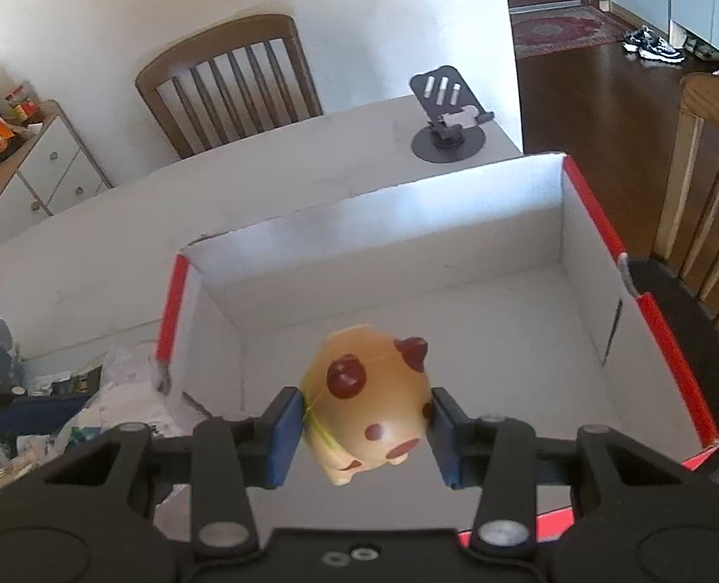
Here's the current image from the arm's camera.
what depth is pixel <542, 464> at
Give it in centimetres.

9 centimetres.

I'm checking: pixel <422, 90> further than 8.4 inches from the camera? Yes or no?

Yes

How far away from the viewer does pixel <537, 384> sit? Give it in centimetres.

Close to 30 centimetres.

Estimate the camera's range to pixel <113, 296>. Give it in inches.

Its depth is about 19 inches.

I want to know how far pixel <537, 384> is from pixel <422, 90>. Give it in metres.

Just about 0.31 metres.

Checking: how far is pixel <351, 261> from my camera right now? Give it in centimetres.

Its depth is about 34 centimetres.

